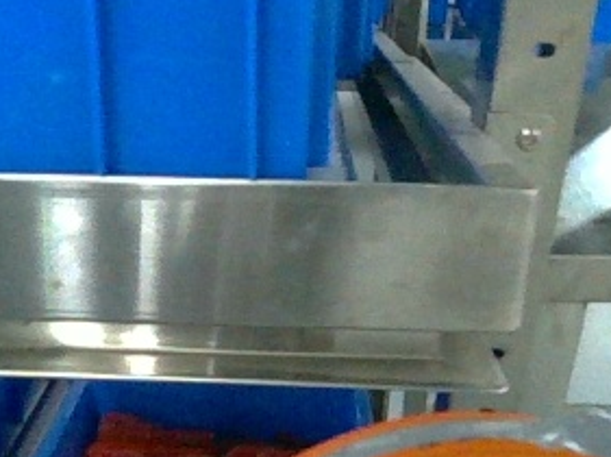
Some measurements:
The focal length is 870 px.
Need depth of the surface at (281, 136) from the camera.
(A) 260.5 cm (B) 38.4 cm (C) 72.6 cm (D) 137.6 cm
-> (B)
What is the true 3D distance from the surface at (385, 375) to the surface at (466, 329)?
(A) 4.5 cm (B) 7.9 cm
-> (A)
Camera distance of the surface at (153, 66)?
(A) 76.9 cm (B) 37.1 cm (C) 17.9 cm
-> (B)
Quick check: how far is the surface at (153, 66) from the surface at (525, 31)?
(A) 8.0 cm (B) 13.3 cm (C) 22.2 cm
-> (C)
